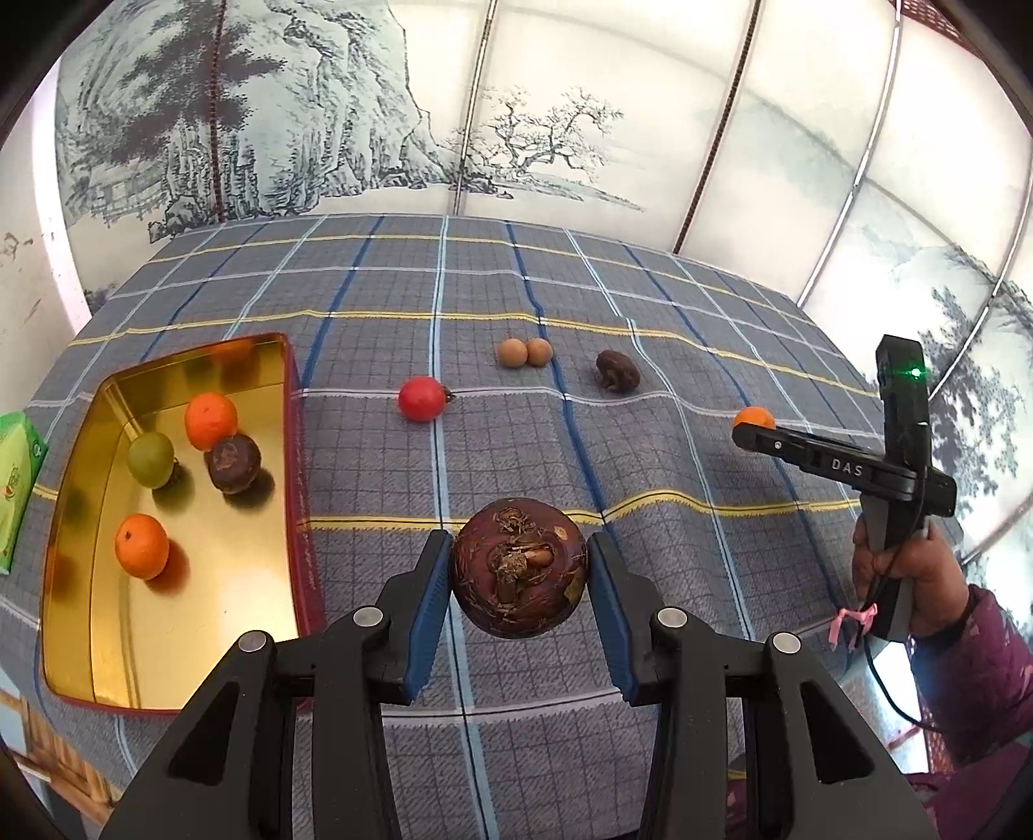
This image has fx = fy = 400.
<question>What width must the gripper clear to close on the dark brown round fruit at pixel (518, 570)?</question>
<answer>1.5 inches.</answer>
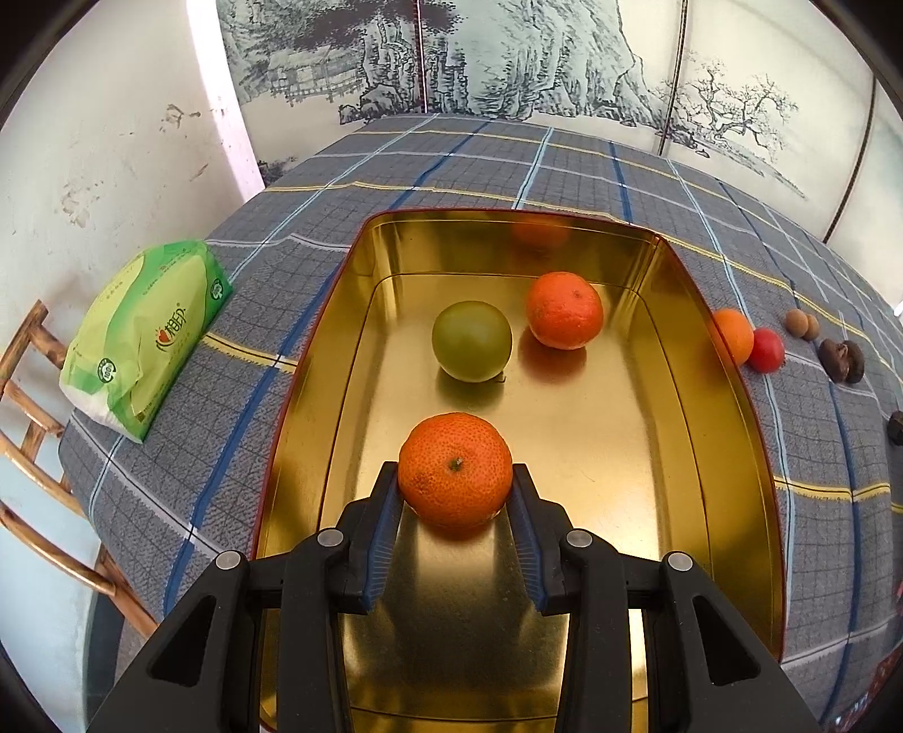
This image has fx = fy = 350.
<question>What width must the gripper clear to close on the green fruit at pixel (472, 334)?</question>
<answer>1.4 inches.</answer>
